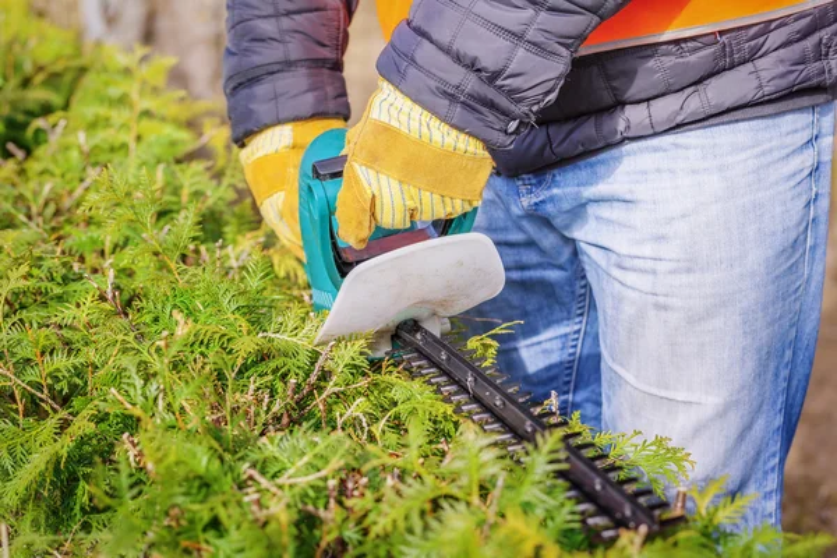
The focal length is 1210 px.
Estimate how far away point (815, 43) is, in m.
1.172
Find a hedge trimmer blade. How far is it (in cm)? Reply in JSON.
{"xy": [525, 427], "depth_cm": 100.7}
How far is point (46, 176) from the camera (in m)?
1.564
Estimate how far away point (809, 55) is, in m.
1.171
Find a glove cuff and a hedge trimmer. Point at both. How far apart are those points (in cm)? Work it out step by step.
Glove cuff: at (420, 122), depth ≈ 111.5 cm
Hedge trimmer: at (420, 317), depth ≈ 115.7 cm
Gap across the image ≈ 18.1 cm
Depth gap = 115.7 - 111.5 = 4.2 cm
Straight-line distance = sqrt(gap across the image^2 + depth gap^2) = sqrt(18.1^2 + 4.2^2) = 18.6 cm
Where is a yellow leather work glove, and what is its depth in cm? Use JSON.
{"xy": [406, 169], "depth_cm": 112.1}
